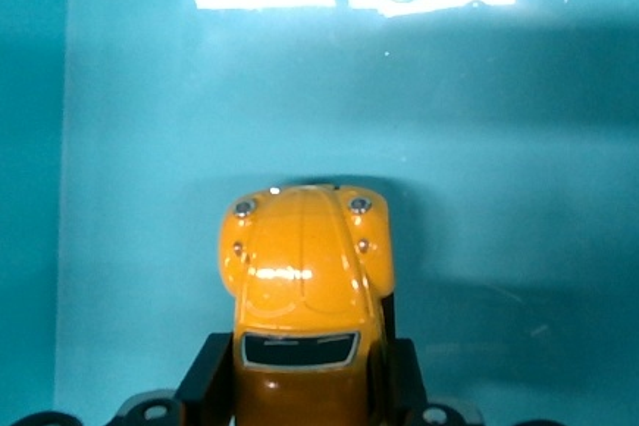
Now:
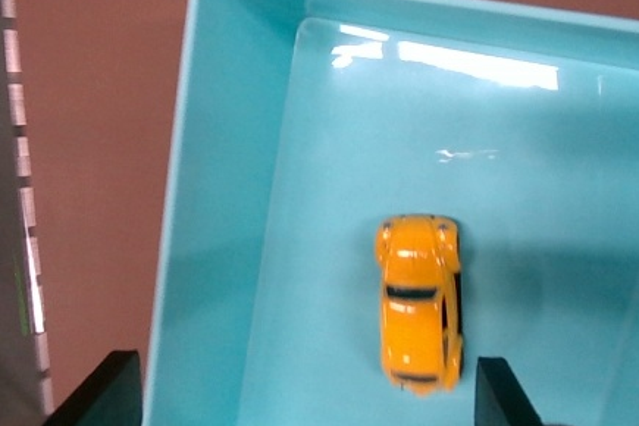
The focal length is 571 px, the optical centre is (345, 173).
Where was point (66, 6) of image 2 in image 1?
out of view
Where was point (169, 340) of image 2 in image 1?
out of view
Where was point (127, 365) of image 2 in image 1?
on the gripper
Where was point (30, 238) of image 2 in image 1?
out of view
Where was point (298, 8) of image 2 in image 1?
out of view
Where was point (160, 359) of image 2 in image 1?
out of view
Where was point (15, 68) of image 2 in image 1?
out of view
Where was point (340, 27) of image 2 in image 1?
out of view
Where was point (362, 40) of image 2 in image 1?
out of view
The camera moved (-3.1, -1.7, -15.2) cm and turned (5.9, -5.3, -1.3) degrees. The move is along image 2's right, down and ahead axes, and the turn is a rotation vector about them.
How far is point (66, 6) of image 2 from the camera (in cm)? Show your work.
Same point in image 1: out of view, so can't triangulate
Depth by eye ≈ 39.3 cm
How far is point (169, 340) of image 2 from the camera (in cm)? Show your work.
Same point in image 1: out of view, so can't triangulate
Depth by eye ≈ 28.6 cm
